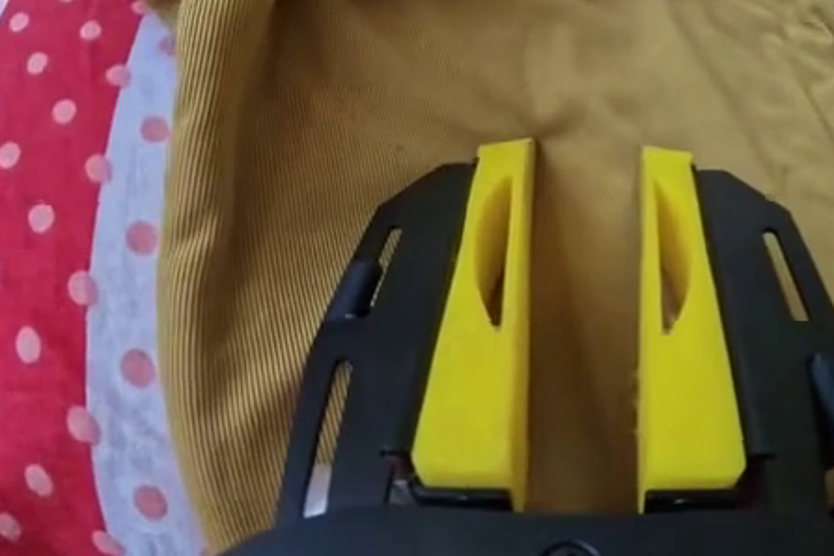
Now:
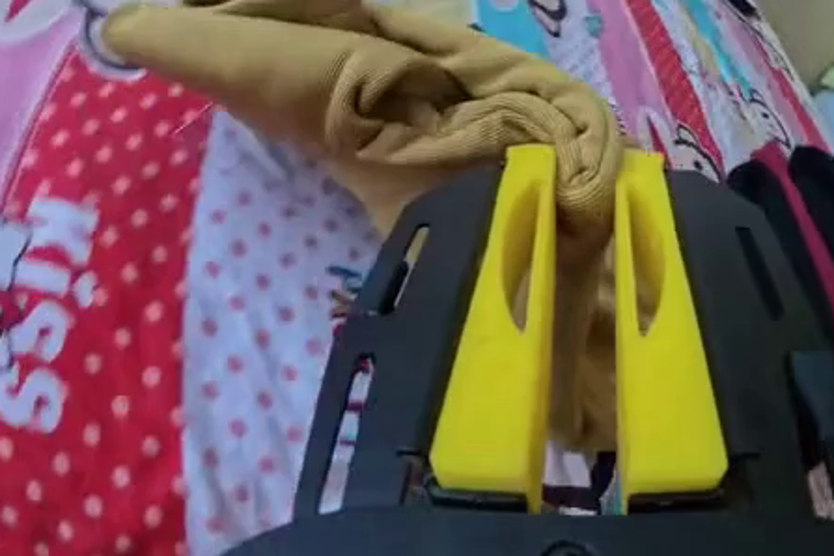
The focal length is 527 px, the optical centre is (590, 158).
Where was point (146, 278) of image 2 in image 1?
[50, 88]
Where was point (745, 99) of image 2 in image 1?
out of view
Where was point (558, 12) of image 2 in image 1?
out of view
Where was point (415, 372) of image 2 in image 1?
on the gripper
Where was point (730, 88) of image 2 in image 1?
out of view
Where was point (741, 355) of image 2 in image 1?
on the gripper
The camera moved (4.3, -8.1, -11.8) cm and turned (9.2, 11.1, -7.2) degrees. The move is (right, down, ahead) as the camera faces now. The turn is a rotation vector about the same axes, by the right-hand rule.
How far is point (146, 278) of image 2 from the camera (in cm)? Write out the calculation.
Same point in image 1: (50, 88)
Lens distortion: too large to triangulate
Estimated depth ≈ 18.9 cm
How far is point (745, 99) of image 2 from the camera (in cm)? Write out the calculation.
Same point in image 1: out of view, so can't triangulate
Estimated depth ≈ 104.3 cm
